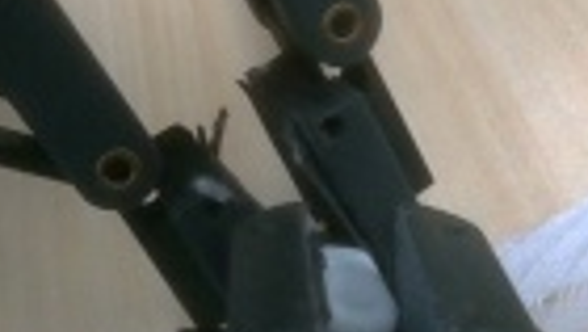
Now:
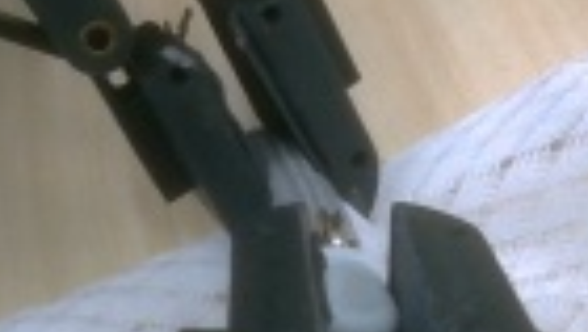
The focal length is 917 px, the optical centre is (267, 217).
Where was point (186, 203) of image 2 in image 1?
hidden
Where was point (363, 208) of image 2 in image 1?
hidden
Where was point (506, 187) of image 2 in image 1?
out of view
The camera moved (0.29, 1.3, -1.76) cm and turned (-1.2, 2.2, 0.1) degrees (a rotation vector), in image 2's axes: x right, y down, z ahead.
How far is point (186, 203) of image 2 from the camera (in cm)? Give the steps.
Same point in image 1: hidden, so can't triangulate
Depth ≈ 16.5 cm
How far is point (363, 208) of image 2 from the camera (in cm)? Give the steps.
Same point in image 1: hidden, so can't triangulate
Depth ≈ 14.2 cm
